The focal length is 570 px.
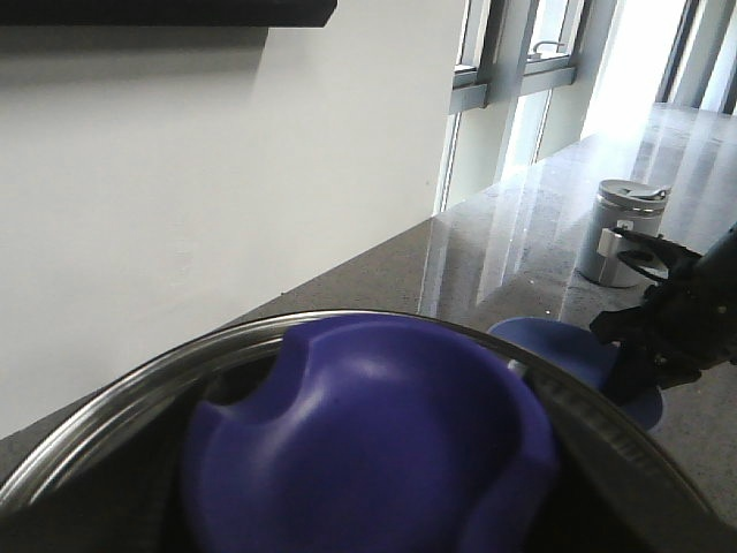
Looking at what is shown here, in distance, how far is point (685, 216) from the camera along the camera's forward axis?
1039mm

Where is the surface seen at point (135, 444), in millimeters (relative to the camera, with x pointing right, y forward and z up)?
(-34, 84, -28)

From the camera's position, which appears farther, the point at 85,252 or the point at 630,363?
the point at 630,363

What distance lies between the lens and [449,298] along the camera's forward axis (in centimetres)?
68.8

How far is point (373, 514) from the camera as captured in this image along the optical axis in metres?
0.08

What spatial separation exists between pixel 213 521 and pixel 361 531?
0.02m

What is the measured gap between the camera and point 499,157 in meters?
1.73

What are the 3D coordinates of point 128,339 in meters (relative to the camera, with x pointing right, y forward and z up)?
(-0.208, 0.493, -0.074)

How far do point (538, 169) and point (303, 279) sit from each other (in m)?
0.71

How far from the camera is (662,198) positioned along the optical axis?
0.73m

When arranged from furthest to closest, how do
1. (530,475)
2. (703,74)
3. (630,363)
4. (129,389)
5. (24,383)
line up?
(703,74), (630,363), (24,383), (129,389), (530,475)

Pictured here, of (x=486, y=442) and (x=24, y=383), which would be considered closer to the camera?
(x=486, y=442)

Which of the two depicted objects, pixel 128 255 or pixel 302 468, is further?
pixel 128 255

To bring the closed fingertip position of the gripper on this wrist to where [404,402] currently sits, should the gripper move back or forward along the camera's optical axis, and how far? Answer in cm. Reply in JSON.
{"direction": "back", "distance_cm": 1.8}

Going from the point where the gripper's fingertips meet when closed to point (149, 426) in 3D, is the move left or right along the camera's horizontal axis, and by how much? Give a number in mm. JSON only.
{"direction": "left", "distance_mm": 34}

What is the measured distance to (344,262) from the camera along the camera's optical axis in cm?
74.3

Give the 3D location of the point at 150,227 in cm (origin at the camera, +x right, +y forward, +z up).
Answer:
(-18.0, 47.0, 2.1)

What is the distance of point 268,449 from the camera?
0.09 m

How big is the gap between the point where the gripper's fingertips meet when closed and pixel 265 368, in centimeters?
5.3

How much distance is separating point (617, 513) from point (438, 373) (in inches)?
1.34

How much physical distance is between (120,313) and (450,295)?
37.8 centimetres

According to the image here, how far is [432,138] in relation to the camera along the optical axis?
824 millimetres

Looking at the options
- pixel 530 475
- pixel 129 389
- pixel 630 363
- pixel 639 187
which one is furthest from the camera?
pixel 639 187

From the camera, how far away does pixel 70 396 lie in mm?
467

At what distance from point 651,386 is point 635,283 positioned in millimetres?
318

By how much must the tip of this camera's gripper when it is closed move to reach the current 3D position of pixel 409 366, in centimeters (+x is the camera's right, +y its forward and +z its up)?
(0.8, -1.4, 1.2)

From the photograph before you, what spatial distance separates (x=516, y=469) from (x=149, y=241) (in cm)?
44.2
